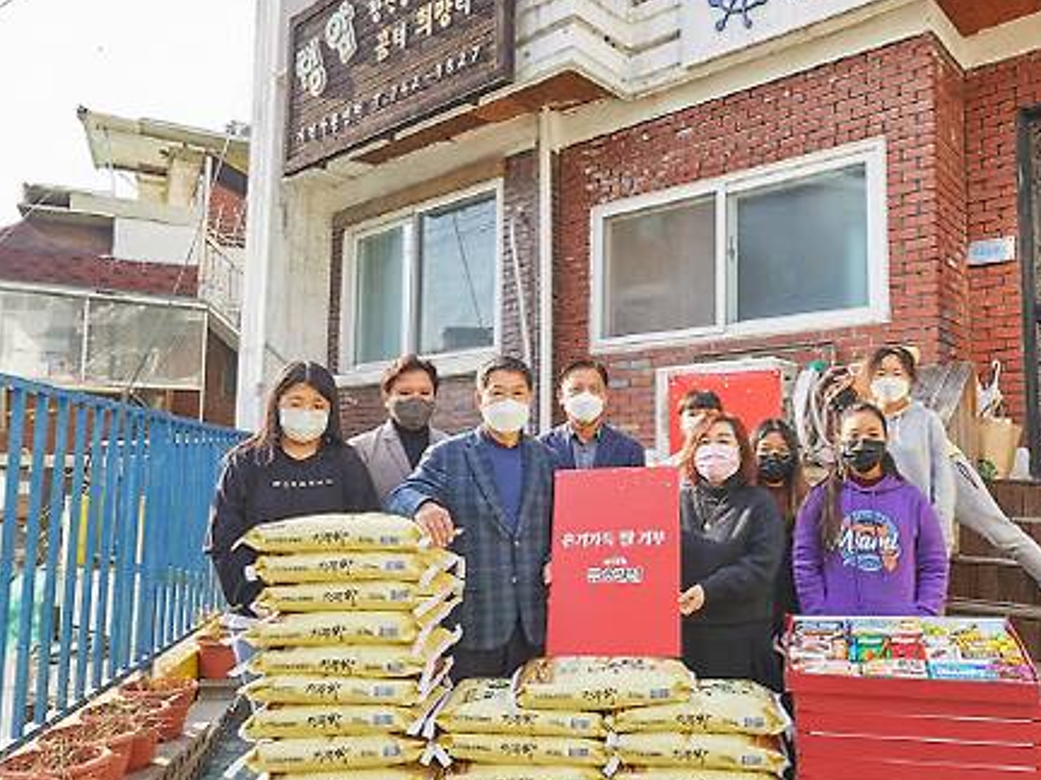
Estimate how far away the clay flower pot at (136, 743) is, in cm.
320.1
